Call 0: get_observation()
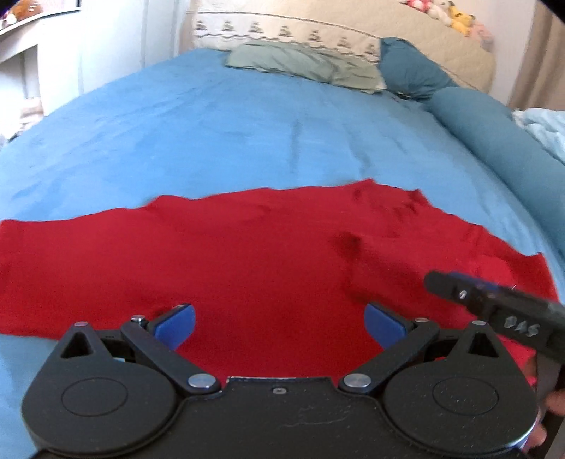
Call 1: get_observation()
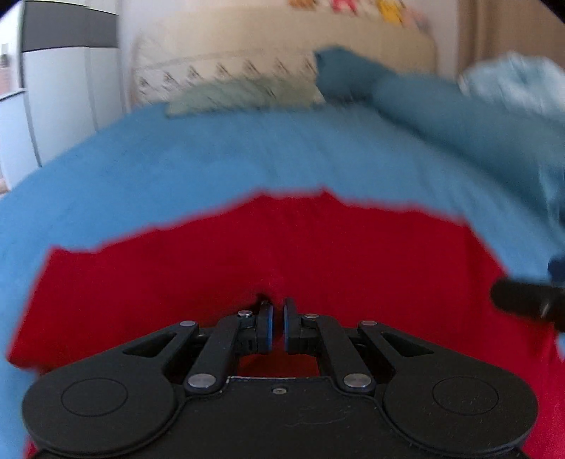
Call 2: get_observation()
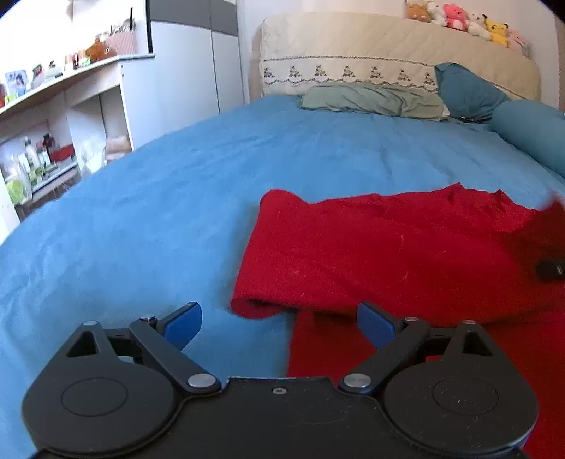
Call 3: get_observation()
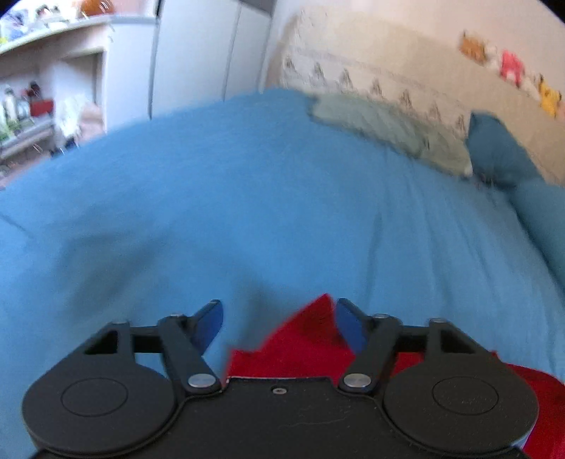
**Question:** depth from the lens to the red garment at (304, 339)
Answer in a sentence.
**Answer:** The red garment at (304, 339) lies at roughly 8.0in from the camera.

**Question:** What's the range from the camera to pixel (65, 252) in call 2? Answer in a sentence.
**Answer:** The picture puts pixel (65, 252) in call 2 at a depth of 9.0in.

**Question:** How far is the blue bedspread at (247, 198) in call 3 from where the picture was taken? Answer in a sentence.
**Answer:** The blue bedspread at (247, 198) in call 3 sits 14.3in from the camera.

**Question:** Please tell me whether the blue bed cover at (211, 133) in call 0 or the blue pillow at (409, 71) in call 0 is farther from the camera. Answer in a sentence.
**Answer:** Comparing how far the blue bed cover at (211, 133) in call 0 and the blue pillow at (409, 71) in call 0 are from the camera, the farther is the blue pillow.

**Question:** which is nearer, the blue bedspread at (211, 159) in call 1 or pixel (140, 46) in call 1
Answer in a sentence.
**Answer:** In the depth comparison of the blue bedspread at (211, 159) in call 1 and pixel (140, 46) in call 1, the closer one is the blue bedspread at (211, 159) in call 1.

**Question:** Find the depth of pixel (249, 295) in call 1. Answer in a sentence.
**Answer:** The picture puts pixel (249, 295) in call 1 at a depth of 7.7in.

